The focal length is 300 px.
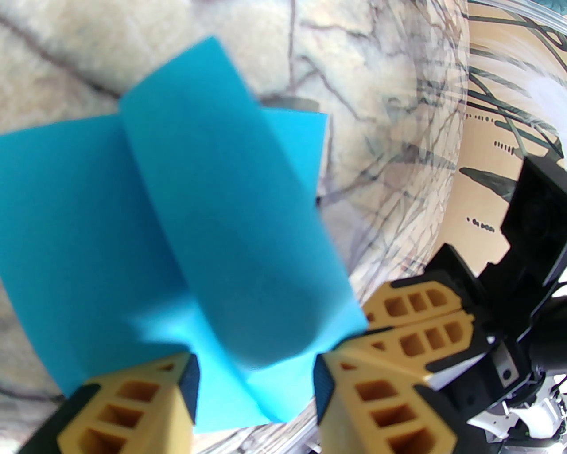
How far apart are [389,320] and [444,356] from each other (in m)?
0.030

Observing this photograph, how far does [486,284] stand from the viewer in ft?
0.404

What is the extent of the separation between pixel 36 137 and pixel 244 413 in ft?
0.457

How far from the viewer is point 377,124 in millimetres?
131

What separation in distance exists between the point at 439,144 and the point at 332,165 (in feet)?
0.801

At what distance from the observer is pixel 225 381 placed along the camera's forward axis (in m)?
0.100

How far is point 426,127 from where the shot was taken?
8.30 inches

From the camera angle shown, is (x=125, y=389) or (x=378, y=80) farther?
(x=378, y=80)

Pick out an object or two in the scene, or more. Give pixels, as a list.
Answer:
- paper plane (213, 230)

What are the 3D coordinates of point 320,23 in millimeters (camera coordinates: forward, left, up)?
(78, -21, 63)

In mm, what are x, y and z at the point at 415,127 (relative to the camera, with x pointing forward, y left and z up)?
(184, -115, 66)

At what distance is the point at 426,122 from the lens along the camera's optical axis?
20.7cm

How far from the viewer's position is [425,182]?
0.265 meters

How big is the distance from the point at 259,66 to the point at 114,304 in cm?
6.9

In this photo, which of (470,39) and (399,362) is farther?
(470,39)

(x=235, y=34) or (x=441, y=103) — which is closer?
(x=235, y=34)

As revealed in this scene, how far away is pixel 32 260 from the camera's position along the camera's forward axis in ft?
0.145

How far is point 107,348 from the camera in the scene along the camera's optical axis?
0.205 ft
